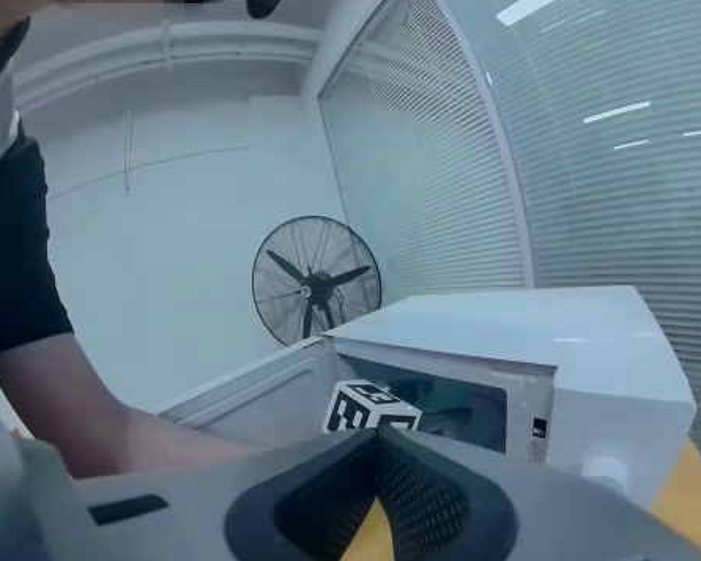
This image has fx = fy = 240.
Input: Which is farther away in this picture, the spot at (525,347) or the spot at (159,311)? Answer in JSON.
Output: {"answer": "spot at (159,311)"}
Input: Which is farther away in this picture, the spot at (460,109) or the spot at (233,172)? Answer in JSON.
Output: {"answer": "spot at (233,172)"}
Input: Which is farther away in this picture, the spot at (520,369) or the spot at (282,278)? Answer in JSON.
Output: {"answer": "spot at (282,278)"}
Input: Distance from the spot at (460,109) to the spot at (233,172) (m)? A rough figure will do. Answer in JSON.
Output: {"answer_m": 1.4}
Input: Quick one: depth of the spot at (267,289) (m)? A rough figure will do. Answer in JSON.
Output: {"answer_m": 1.3}
